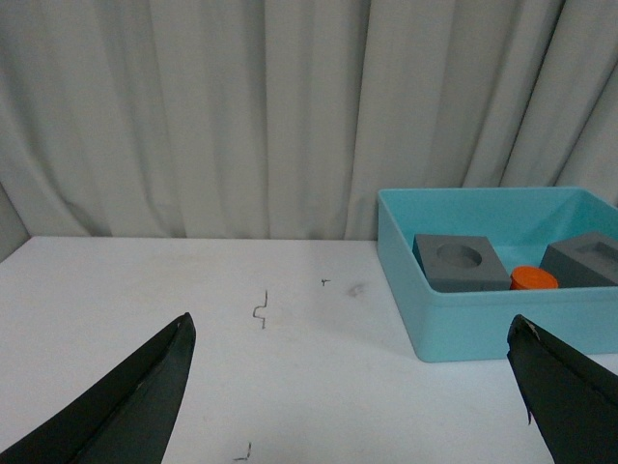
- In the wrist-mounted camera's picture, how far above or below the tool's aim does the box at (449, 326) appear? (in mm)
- Target offset 192 mm down.
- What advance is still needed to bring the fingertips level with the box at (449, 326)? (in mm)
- Approximately 203 mm.
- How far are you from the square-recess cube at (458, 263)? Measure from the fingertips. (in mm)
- I'd put it at 371 mm.
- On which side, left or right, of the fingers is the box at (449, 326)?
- Right, that's it.
